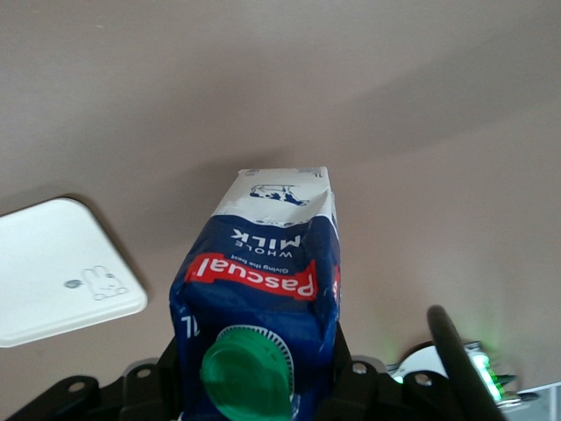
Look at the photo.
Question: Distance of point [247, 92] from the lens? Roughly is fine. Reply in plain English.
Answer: Judging by eye, point [247, 92] is 0.40 meters from the camera.

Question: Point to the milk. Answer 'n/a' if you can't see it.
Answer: [263, 273]

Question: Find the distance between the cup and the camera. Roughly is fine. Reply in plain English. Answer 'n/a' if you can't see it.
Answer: n/a

